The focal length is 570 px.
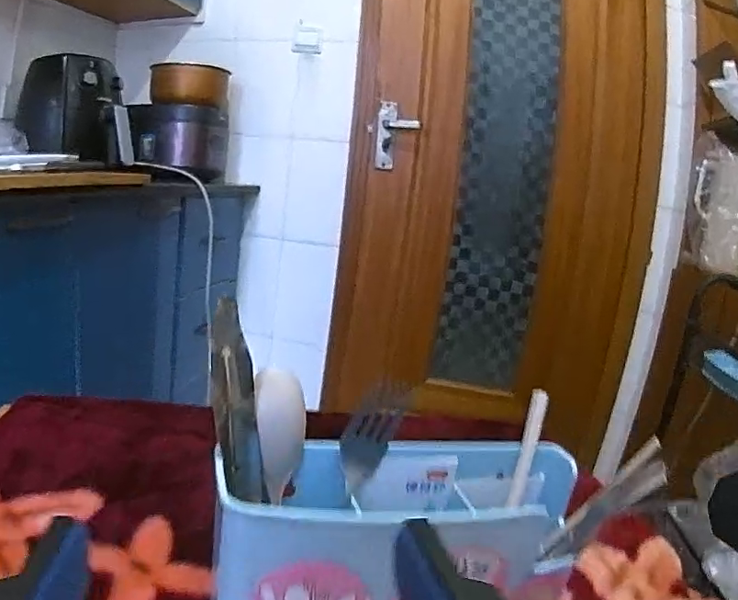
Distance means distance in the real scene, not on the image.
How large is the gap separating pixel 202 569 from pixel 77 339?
744 millimetres

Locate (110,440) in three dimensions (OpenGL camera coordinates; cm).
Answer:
(-21.0, -11.3, -41.8)

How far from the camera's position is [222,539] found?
208 mm

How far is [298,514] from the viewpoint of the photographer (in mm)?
204

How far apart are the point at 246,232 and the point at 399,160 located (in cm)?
50.9

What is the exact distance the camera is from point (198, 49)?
5.107ft

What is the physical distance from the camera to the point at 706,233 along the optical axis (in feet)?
3.857

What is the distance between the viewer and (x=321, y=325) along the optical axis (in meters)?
1.650

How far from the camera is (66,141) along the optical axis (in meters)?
1.044

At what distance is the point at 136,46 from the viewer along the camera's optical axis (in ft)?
5.177

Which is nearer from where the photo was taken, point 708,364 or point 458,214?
point 708,364

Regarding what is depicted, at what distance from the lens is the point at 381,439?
272 millimetres

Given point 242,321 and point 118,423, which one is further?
point 242,321

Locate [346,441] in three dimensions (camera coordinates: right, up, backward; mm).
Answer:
(-10, -68, -268)

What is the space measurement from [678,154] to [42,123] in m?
1.588

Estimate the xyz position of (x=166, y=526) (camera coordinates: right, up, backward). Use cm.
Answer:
(-12.7, -14.5, -32.6)

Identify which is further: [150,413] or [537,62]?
[537,62]

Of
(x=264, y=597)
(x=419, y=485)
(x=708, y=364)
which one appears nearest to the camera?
(x=264, y=597)

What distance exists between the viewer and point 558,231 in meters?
1.465

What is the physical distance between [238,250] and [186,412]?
3.840ft

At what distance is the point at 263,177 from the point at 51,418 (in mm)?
1258

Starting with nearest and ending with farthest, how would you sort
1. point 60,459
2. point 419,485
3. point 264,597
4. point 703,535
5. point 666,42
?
point 264,597 → point 419,485 → point 60,459 → point 703,535 → point 666,42

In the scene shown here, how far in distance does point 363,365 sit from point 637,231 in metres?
0.860
